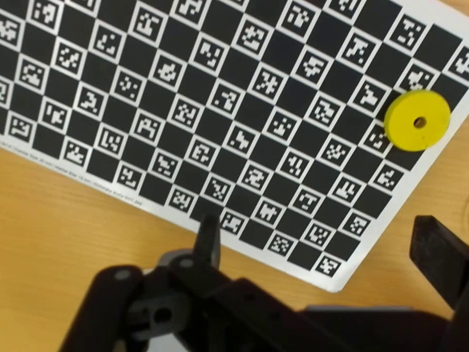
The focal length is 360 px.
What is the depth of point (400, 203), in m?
0.25
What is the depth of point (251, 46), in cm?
21.7
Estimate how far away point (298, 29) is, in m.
0.21
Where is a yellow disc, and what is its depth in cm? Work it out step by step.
Location: (418, 111)
Opposite edges: (384, 121), (449, 121)
Span in the image = 449 - 384 = 65 px
Real span ~ 3.8 cm
Depth = focal length * real span / span in the image = 360 * 3.8 / 65 = 21.0 cm
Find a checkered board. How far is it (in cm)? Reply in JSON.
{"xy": [201, 104], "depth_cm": 23.3}
